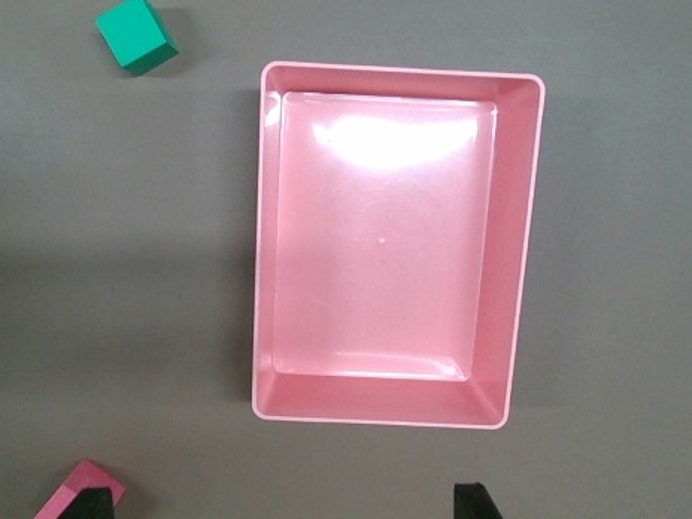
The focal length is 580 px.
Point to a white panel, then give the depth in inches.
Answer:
no white panel in view
pink bin visible? Yes or no?
Answer:
yes
